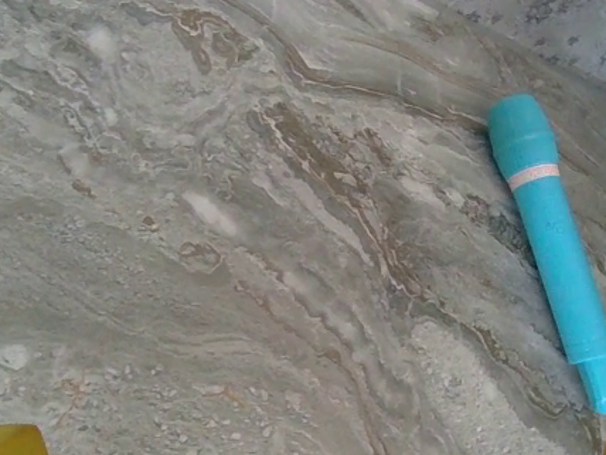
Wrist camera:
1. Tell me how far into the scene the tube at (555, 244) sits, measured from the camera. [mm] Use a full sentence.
Measured from the camera, the tube at (555, 244) is 394 millimetres away.
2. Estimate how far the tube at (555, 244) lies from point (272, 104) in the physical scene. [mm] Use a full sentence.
The estimated distance from the tube at (555, 244) to point (272, 104) is 224 millimetres.
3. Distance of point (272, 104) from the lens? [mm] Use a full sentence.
The camera is separated from point (272, 104) by 345 millimetres.
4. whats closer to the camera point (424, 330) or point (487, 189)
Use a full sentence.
Comparing point (424, 330) with point (487, 189), the nearer to the camera is point (424, 330).
